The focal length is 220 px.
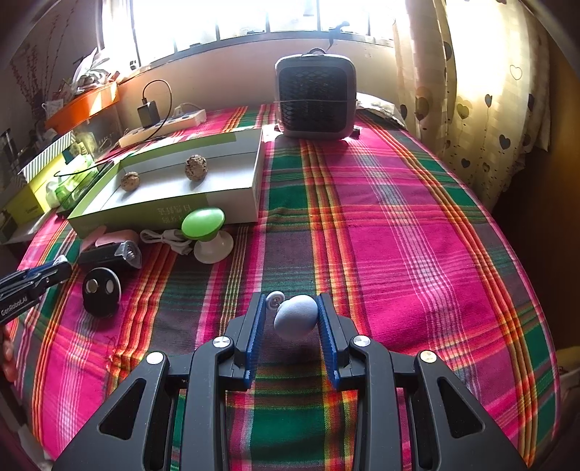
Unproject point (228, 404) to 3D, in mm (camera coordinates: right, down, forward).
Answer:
(-33, 87, 95)

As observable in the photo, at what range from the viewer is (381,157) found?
26.9 centimetres

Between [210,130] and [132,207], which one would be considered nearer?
[132,207]

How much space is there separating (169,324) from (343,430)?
12.5 cm

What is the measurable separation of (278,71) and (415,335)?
1.099 ft

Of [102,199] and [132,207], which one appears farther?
[102,199]

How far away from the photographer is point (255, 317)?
0.094 metres

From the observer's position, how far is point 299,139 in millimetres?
311

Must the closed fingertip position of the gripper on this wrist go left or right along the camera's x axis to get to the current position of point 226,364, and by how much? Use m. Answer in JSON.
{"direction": "left", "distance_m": 0.023}

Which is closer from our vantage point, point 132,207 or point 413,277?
point 413,277

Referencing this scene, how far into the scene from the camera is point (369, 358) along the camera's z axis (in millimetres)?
66

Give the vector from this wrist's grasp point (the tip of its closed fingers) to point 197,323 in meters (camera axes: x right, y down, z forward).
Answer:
(-0.060, 0.015, 0.000)

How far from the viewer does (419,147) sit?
0.991ft

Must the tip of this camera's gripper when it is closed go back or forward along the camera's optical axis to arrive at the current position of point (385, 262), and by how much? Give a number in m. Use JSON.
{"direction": "forward", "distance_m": 0.025}

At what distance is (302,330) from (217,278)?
78mm

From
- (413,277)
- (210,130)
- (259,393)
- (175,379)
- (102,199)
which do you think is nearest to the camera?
(175,379)

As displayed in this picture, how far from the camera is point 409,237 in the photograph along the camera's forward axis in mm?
169

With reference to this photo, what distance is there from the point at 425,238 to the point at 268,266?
0.440 ft

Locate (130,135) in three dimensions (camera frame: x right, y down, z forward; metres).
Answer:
(-0.421, -0.288, 0.433)

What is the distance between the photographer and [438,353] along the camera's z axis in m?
0.103

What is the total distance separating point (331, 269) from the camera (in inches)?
6.03

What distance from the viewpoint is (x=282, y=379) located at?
0.345 ft

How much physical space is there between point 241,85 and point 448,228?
0.607 metres

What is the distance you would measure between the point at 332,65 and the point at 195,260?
0.931 feet

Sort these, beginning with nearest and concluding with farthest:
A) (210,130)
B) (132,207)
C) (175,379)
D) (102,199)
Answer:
1. (175,379)
2. (132,207)
3. (102,199)
4. (210,130)

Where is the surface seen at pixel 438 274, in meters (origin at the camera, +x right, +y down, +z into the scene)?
(0.115, 0.024, 0.141)

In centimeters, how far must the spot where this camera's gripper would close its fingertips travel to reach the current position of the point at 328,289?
2.9
